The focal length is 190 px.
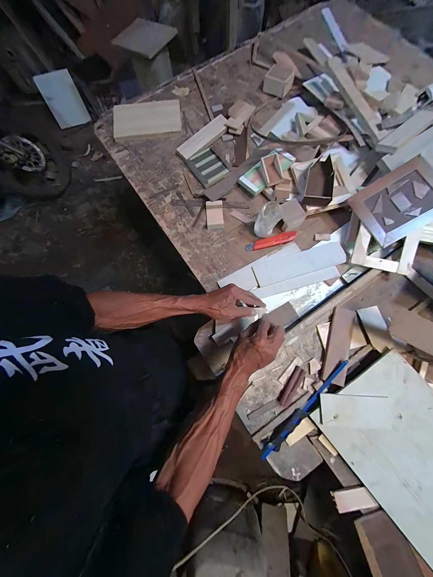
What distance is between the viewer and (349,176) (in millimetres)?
578

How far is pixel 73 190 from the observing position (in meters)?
1.411

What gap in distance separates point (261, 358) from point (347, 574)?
1.183 metres

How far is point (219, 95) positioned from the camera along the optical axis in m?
0.704

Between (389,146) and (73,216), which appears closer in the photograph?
(389,146)

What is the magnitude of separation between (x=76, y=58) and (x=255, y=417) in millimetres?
2368

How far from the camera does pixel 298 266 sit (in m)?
0.538

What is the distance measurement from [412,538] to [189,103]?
1.331m

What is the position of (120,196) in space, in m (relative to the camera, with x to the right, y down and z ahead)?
(-0.776, -0.743, 1.532)

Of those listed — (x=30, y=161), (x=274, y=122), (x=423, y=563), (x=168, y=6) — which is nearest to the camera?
(x=423, y=563)

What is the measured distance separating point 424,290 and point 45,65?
8.193 feet

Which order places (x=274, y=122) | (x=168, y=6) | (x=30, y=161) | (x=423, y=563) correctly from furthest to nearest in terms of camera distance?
(x=168, y=6)
(x=30, y=161)
(x=274, y=122)
(x=423, y=563)

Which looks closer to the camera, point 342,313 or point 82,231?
point 342,313

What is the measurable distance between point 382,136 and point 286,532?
1653 mm

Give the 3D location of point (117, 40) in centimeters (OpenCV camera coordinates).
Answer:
(-60.3, -150.7, 114.5)

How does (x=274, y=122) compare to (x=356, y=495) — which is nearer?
(x=356, y=495)

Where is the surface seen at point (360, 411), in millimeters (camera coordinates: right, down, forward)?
(329, 279, 430)

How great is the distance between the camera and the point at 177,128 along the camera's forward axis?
66.2 cm

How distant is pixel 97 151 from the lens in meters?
1.485

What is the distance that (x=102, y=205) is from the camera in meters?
1.524

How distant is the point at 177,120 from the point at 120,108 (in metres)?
0.207

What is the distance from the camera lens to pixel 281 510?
3.200 feet

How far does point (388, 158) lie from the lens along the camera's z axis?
20.32 inches
